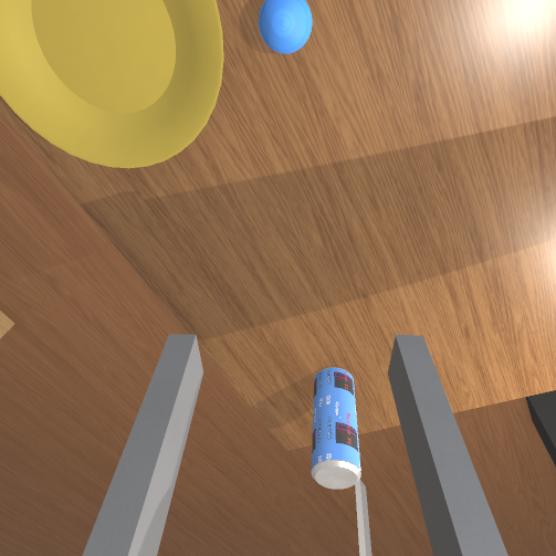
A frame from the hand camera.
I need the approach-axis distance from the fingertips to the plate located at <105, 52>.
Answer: roughly 266 mm
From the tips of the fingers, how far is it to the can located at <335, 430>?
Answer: roughly 328 mm
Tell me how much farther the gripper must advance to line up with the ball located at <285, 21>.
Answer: roughly 221 mm
